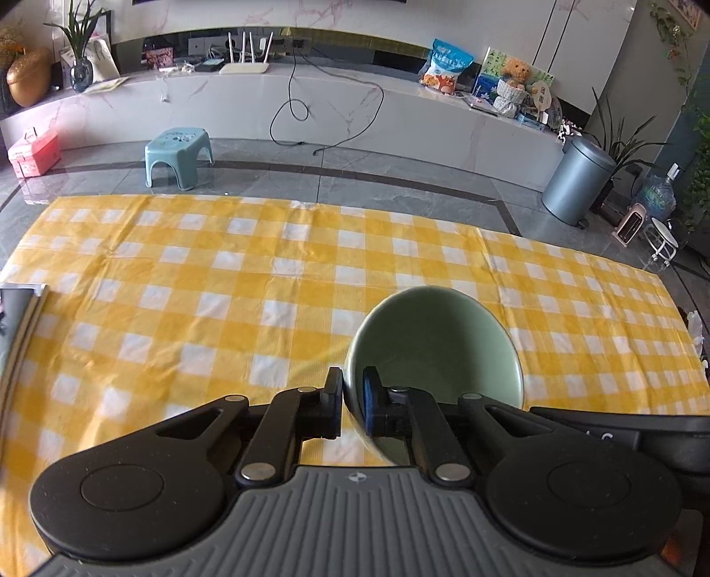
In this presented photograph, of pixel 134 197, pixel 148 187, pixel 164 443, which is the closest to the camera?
pixel 164 443

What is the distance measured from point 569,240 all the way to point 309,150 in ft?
3.761

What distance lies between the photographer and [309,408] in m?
0.100

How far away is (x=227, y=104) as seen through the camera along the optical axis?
3.456 feet

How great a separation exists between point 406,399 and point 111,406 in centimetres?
22.9

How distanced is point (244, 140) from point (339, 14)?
671 millimetres

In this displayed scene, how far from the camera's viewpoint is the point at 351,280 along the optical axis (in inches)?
12.36

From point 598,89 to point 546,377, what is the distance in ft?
5.795

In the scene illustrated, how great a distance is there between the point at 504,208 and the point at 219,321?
124.0 cm

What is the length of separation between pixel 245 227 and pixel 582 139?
1466mm

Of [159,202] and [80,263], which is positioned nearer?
[80,263]

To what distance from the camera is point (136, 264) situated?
27.8 centimetres

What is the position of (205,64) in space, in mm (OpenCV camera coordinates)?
(-611, -947, 1000)

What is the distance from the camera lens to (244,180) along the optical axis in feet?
3.375

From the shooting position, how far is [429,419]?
0.083m

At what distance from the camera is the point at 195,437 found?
75 mm

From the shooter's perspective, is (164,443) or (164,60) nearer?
(164,443)

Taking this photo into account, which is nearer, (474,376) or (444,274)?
(474,376)

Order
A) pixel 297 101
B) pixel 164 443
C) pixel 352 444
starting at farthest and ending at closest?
pixel 297 101
pixel 352 444
pixel 164 443

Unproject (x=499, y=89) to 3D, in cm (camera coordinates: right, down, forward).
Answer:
(63.2, -90.8, 114.8)

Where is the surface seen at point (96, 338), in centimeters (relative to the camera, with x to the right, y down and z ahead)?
(-22.7, 3.7, 22.2)

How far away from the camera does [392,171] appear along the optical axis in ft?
3.948

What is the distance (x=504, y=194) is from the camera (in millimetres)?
1283
